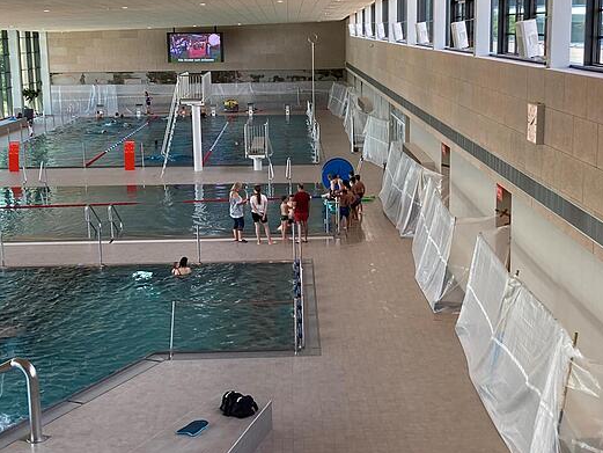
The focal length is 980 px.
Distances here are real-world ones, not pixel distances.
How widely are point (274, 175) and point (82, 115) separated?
93.9 feet

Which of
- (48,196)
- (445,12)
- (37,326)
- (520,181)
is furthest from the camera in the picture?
(48,196)

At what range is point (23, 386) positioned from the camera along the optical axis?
12.2 meters

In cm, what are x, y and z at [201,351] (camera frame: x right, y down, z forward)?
(-136, 171, 1342)

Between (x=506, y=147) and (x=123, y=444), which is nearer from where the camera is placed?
(x=123, y=444)

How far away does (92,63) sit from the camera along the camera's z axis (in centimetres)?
6004

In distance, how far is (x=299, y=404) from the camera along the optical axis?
11324mm

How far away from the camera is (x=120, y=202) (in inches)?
979

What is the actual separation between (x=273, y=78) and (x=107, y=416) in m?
51.2

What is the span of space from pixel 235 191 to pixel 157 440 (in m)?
11.1

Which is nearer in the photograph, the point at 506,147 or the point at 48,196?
the point at 506,147

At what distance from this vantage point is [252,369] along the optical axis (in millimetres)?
12650

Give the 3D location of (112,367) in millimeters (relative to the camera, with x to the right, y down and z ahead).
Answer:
(-2486, 1862, 12940)

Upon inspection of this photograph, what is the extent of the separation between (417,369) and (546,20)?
463cm

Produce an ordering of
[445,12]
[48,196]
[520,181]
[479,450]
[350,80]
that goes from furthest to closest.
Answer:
[350,80], [48,196], [445,12], [520,181], [479,450]

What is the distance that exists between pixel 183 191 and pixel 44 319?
11.7 meters

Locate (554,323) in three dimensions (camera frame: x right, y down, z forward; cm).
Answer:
(233, 90, 892)

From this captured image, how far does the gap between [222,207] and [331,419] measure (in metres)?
13.5

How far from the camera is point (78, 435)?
10542 millimetres

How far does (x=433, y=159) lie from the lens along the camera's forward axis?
22526mm

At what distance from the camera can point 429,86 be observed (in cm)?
1932

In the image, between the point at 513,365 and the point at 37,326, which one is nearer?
the point at 513,365

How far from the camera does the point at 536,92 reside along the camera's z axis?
10.9 meters
